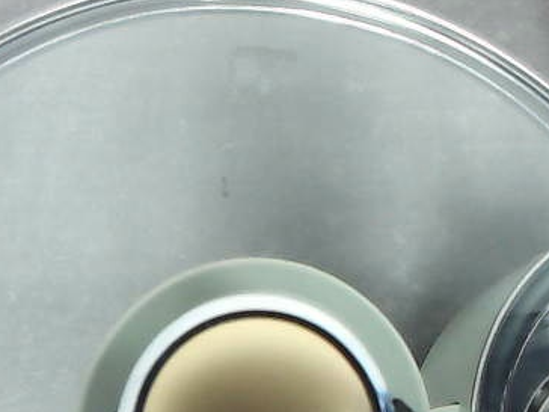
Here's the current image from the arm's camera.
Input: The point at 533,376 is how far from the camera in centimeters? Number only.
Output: 34.1
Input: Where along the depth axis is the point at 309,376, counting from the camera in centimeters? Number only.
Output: 10.8
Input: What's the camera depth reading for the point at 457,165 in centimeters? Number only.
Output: 48.7
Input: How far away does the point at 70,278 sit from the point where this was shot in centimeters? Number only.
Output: 44.9
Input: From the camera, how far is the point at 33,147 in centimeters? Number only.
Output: 49.0
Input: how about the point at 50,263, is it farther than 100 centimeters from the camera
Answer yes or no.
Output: No
